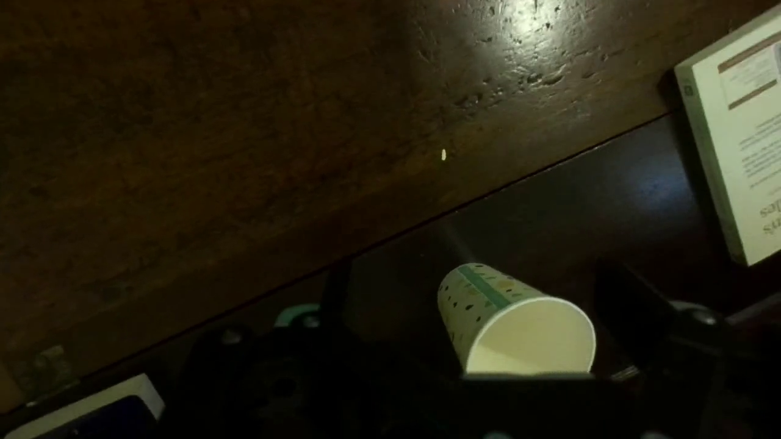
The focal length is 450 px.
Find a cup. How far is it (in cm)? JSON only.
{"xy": [519, 331], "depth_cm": 35.6}
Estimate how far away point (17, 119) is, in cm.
30.5
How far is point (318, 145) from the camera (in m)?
0.346
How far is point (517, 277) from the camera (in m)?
0.395
